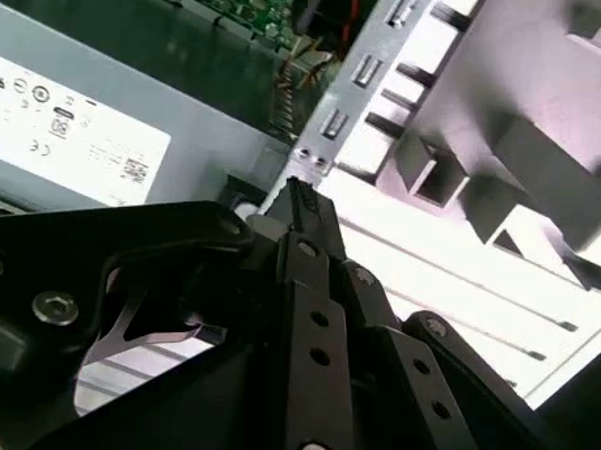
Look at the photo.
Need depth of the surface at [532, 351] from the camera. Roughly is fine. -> 49 cm
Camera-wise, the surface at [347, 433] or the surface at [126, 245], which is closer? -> the surface at [347, 433]
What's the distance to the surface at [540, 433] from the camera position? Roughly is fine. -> 10 cm
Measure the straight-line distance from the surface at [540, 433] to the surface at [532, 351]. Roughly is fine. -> 43 cm
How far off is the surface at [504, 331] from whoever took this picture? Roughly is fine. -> 47 cm
